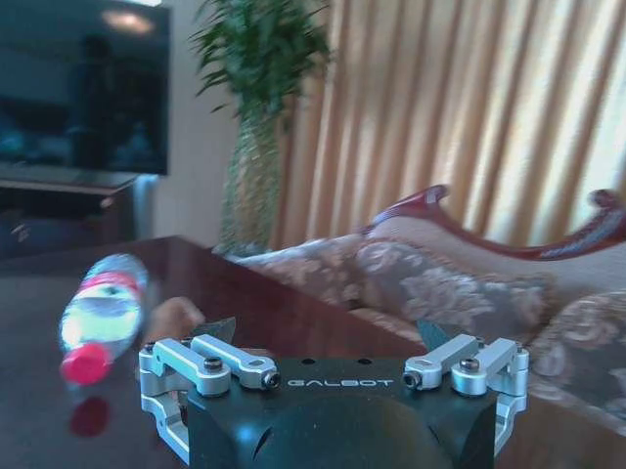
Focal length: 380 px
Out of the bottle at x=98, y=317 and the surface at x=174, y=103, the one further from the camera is the surface at x=174, y=103.
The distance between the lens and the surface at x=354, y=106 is 2.4 meters.
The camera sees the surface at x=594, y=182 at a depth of 1.7 meters.
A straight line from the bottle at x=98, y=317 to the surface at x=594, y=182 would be 2.0 meters long.
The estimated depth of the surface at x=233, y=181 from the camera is 2.1 meters.
